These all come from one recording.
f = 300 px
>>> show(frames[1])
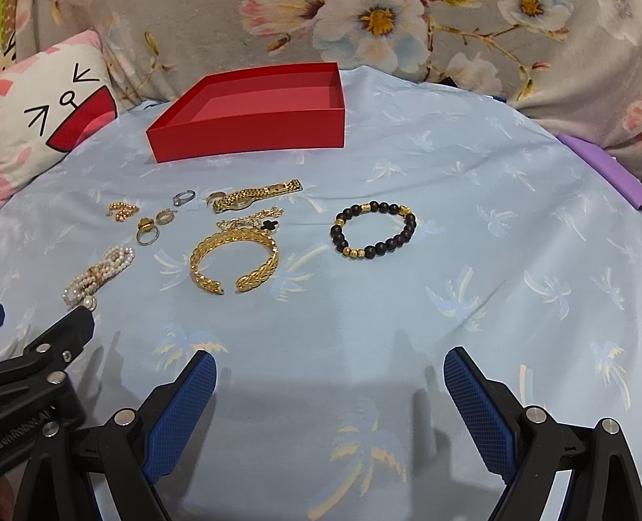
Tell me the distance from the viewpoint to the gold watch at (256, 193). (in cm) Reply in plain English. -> Approximately 25.5 centimeters.
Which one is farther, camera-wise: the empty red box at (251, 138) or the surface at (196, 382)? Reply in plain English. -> the empty red box at (251, 138)
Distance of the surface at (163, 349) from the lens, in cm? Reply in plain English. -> Depth: 14.6 centimeters.
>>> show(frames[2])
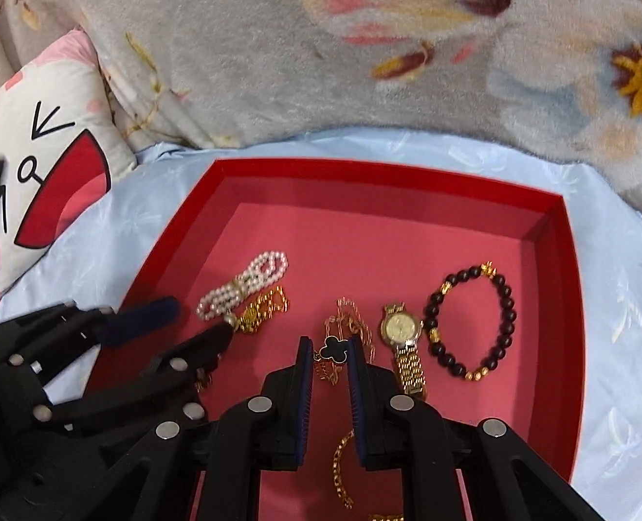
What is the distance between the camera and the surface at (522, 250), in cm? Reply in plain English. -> Maybe 17.0 centimeters.
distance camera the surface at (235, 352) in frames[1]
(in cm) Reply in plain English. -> The depth is 14.7 centimeters.
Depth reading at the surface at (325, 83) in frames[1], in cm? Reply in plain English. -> Its depth is about 47.4 centimeters.
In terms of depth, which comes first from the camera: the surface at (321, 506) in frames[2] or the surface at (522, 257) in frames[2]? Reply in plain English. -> The nearer one is the surface at (321, 506) in frames[2].
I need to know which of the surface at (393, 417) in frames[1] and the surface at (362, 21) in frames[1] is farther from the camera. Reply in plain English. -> the surface at (362, 21) in frames[1]
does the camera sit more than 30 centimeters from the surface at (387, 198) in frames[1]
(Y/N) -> N
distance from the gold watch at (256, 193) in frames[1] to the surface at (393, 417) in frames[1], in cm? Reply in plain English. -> About 20.7 centimeters apart.
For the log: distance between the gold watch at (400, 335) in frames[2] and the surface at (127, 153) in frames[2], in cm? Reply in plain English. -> About 44.8 centimeters.
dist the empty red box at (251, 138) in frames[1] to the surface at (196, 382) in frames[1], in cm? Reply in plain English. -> Best guess: 29.1 centimeters.
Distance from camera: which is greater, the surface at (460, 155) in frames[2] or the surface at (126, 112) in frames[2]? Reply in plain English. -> The surface at (126, 112) in frames[2].
